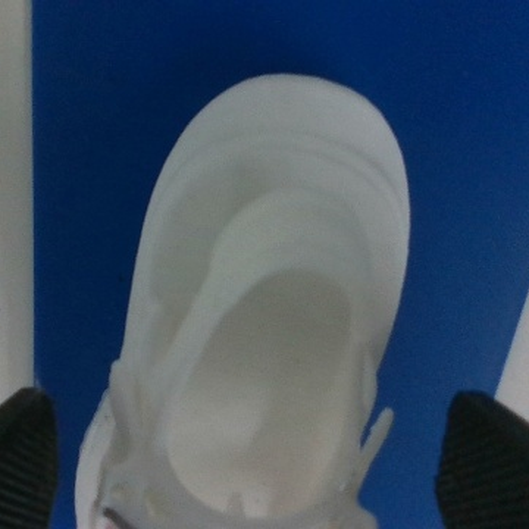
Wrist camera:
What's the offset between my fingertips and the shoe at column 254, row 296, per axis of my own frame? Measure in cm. 0.3 cm right / 2.1 cm up / 2.1 cm forward
